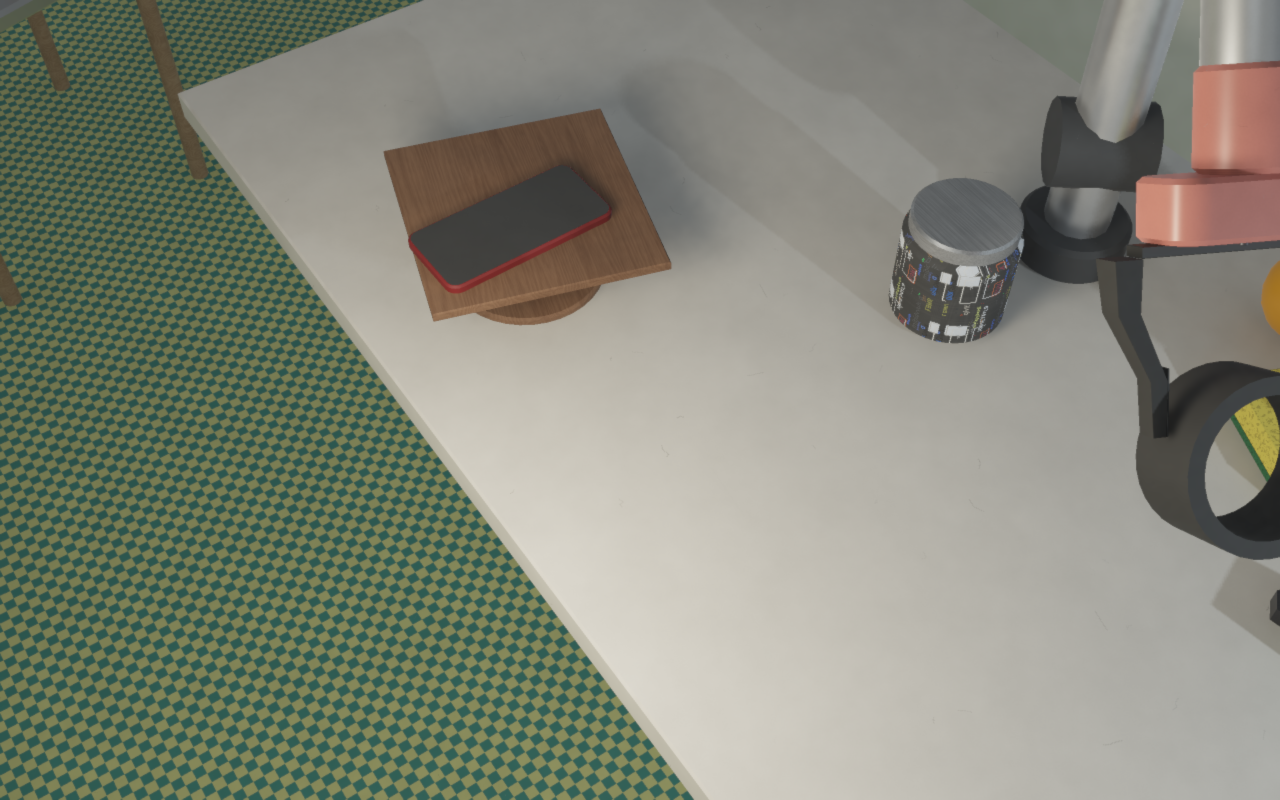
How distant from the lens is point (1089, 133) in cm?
103.2

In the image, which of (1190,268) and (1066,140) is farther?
(1190,268)

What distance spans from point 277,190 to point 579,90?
0.930 ft

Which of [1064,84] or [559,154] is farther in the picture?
[1064,84]

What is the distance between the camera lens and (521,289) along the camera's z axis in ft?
3.347

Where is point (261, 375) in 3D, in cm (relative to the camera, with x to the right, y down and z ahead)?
(-57.1, -3.7, 213.7)

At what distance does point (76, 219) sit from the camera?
7.717ft

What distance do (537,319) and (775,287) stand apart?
0.190 metres

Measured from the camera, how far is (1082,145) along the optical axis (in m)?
1.034

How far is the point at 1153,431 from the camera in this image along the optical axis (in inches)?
28.12

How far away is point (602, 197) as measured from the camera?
1082 millimetres

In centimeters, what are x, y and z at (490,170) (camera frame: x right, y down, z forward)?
(-11.6, -17.8, 110.1)

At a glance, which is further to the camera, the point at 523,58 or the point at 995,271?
the point at 523,58

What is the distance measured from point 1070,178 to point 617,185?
1.113 feet

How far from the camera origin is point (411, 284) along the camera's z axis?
112.0 centimetres

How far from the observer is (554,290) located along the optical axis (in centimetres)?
102.3

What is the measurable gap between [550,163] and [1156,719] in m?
0.593
